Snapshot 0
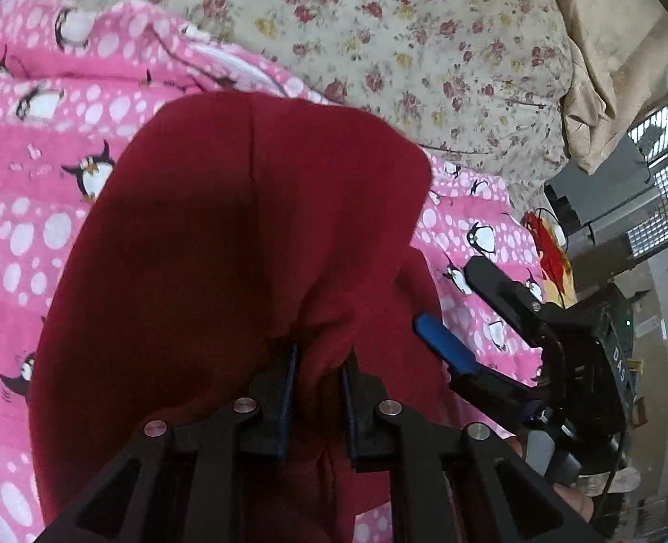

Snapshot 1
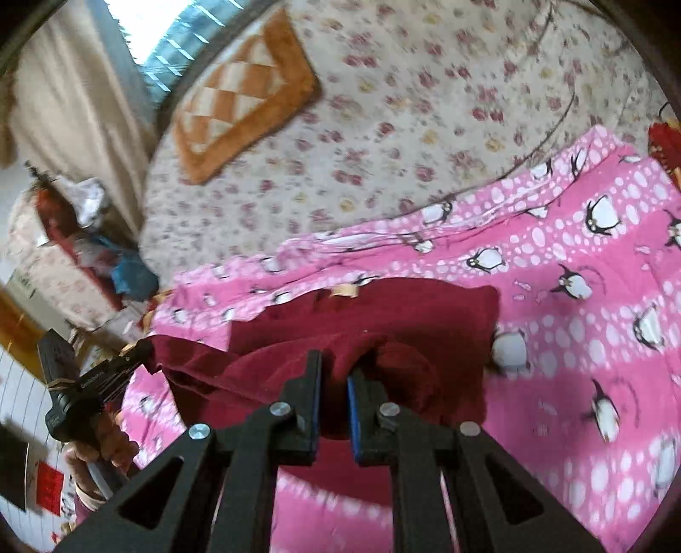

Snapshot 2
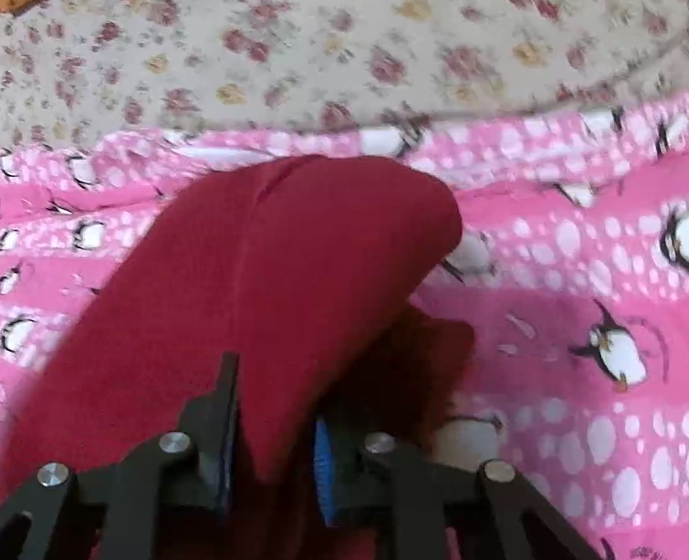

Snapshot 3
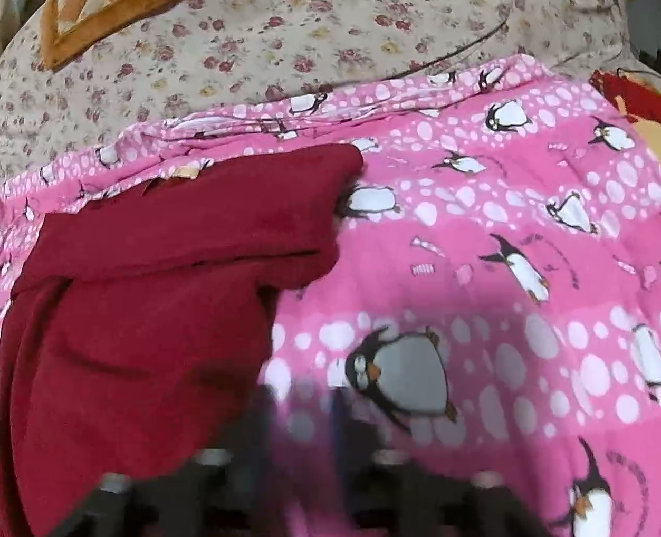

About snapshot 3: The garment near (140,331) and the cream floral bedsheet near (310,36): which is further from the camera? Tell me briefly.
Looks like the cream floral bedsheet.

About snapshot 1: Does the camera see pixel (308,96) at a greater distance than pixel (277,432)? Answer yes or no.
yes

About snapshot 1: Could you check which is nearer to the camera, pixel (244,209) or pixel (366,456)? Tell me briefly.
Closer: pixel (366,456)

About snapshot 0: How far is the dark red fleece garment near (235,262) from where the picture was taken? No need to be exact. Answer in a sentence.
Its depth is about 5 inches.

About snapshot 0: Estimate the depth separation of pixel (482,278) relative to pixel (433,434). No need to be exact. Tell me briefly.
2 inches, approximately.

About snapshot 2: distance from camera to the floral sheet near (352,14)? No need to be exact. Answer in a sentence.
It's about 11 inches away.

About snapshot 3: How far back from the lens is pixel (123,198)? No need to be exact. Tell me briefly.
14 inches or so.

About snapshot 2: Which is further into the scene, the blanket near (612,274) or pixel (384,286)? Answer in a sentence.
I think the blanket near (612,274).

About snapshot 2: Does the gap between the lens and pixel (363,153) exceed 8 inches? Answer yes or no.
yes

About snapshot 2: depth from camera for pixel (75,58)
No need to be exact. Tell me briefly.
13 inches from the camera.

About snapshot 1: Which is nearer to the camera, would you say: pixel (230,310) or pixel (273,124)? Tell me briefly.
Pixel (273,124).

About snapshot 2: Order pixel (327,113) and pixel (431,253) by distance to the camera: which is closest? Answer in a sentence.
That's pixel (431,253).

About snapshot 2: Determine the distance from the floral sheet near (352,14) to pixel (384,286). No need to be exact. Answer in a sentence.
The distance is about 11 inches.

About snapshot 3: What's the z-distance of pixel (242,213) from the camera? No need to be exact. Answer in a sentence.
It's roughly 8 inches from the lens.

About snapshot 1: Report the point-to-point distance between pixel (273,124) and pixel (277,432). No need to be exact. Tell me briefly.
Best guess: 20 inches.

